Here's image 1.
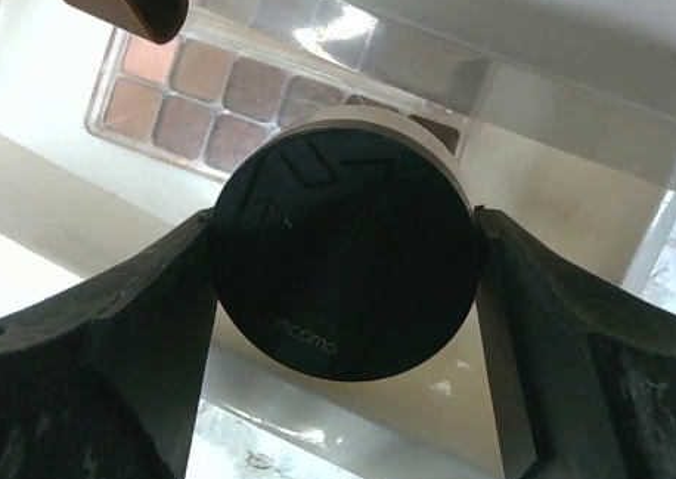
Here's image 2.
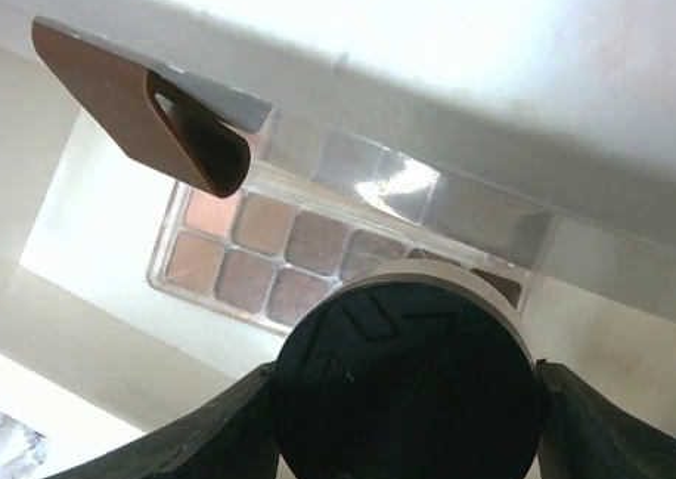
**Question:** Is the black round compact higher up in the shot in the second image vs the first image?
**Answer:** no

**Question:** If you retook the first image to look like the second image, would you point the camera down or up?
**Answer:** up

